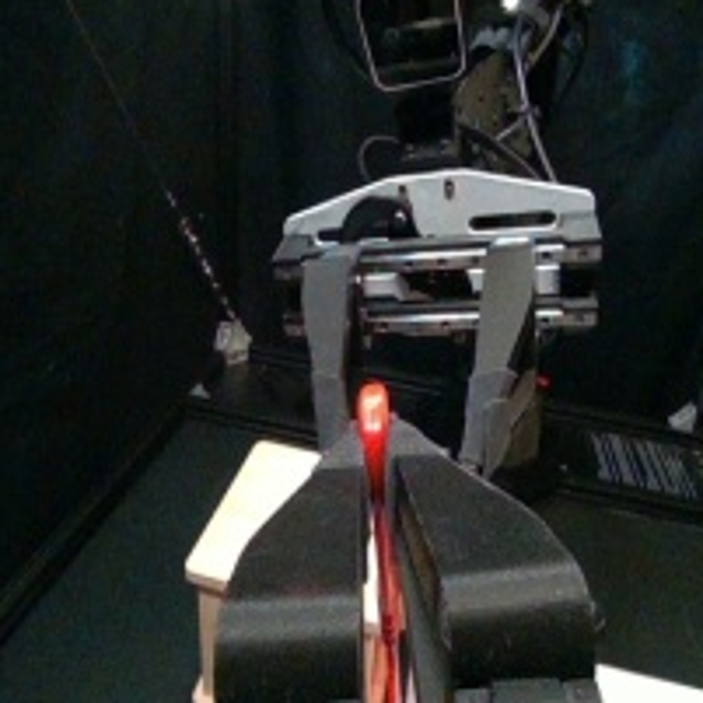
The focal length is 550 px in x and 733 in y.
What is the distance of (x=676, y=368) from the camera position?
0.806 metres

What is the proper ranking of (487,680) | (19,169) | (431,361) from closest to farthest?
(487,680) → (19,169) → (431,361)

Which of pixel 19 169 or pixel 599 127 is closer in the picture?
pixel 19 169

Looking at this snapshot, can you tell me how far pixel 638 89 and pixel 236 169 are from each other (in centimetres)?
56.7

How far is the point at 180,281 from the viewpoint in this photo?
72.8 centimetres

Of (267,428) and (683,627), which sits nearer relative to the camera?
(683,627)

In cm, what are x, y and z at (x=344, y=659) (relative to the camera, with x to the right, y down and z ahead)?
(-0.1, 2.9, 6.9)

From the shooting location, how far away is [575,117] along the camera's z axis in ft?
2.446

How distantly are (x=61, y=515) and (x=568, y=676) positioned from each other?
22.85 inches

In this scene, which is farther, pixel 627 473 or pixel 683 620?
pixel 627 473

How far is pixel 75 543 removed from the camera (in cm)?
54.5

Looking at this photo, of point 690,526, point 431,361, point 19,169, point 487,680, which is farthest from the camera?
point 431,361

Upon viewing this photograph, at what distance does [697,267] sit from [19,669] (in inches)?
34.42

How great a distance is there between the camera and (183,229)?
0.715m

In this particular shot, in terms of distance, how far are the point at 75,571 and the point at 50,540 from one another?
3.3 centimetres

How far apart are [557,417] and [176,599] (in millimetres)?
573

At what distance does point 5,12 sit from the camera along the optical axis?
432 millimetres

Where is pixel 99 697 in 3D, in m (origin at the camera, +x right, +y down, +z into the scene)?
(-0.199, 0.206, 0.432)

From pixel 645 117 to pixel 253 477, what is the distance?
0.632 meters

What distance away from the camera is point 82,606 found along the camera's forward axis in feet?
1.633

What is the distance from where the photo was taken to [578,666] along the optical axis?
0.231 feet

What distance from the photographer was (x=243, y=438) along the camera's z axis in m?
0.718

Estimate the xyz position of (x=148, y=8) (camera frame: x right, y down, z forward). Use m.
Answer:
(-0.225, -0.285, 0.608)
